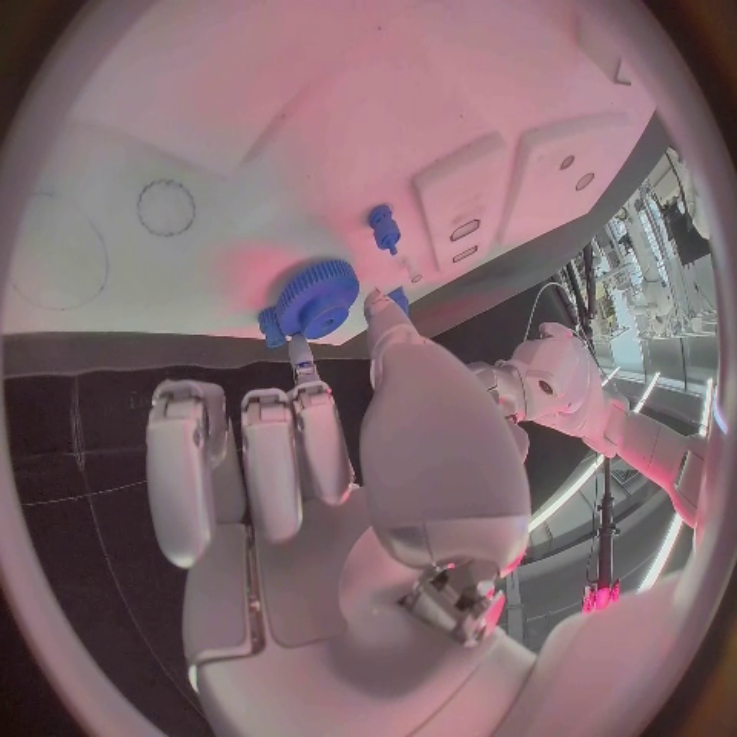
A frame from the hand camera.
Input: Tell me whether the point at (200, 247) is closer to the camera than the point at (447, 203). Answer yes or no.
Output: yes
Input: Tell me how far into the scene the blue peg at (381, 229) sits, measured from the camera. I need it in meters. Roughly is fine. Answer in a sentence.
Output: It's about 0.10 meters away.
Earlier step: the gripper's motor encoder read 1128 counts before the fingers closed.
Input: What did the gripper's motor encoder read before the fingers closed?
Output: 1128 counts
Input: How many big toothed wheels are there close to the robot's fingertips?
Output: There is one big toothed wheel.
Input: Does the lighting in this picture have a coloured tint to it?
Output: Yes, a pinkish tint
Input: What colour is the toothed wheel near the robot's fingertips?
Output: Blue
